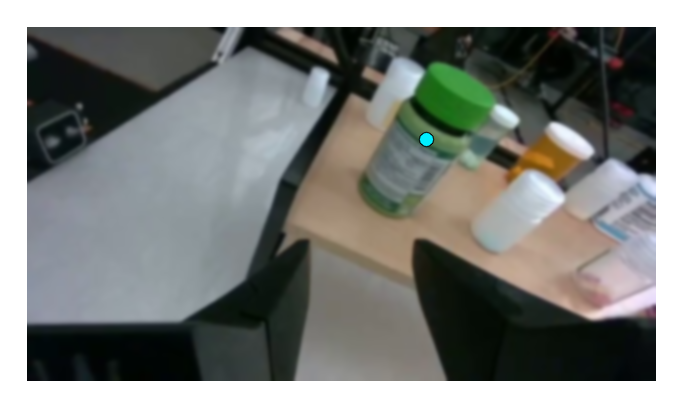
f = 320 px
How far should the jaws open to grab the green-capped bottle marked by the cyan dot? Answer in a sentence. A gripper closing on the green-capped bottle marked by the cyan dot needs an opening of about 4.3 cm.
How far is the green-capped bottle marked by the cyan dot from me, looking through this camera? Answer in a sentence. The range from the camera to the green-capped bottle marked by the cyan dot is 18.1 cm.
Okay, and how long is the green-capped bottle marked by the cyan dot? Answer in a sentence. The estimated length of the green-capped bottle marked by the cyan dot is 10.1 cm.
